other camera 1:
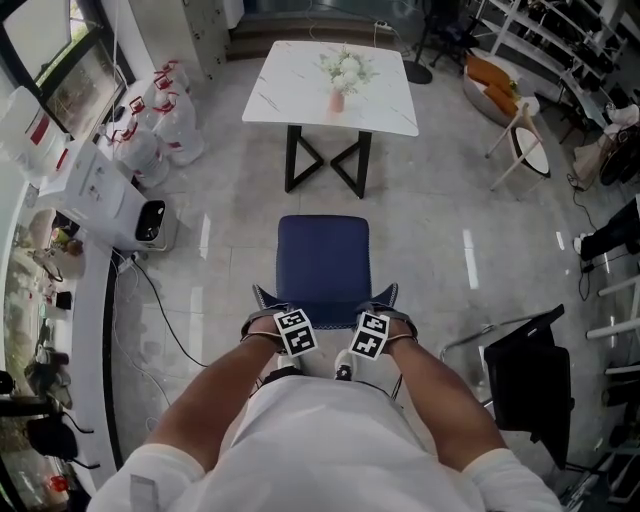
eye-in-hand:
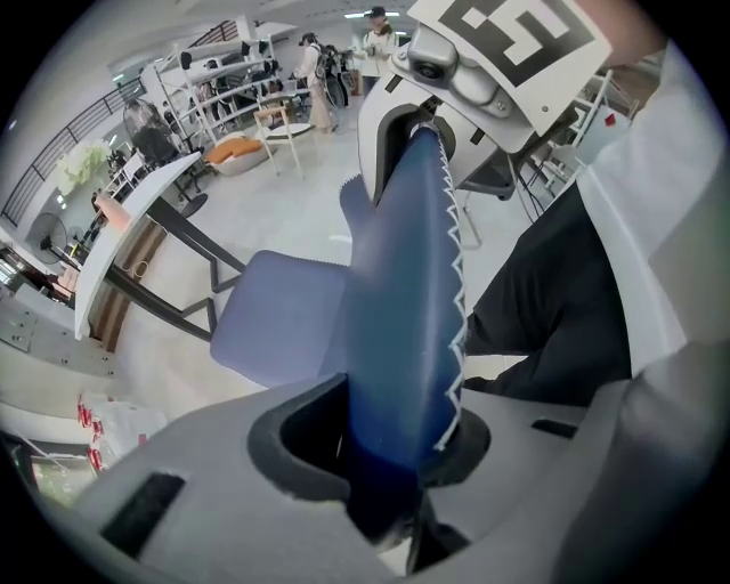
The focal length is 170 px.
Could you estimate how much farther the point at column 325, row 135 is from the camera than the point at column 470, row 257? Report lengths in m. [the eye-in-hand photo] ~0.93 m
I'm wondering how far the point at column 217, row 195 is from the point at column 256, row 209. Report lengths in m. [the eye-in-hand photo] ~0.84 m
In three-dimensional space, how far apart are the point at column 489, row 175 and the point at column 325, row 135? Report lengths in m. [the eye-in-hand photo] ~2.39 m
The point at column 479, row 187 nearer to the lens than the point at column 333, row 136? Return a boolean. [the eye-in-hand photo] true
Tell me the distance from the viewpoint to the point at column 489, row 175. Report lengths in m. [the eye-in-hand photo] ~0.73 m
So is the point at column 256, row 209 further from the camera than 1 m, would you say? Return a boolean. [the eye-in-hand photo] true
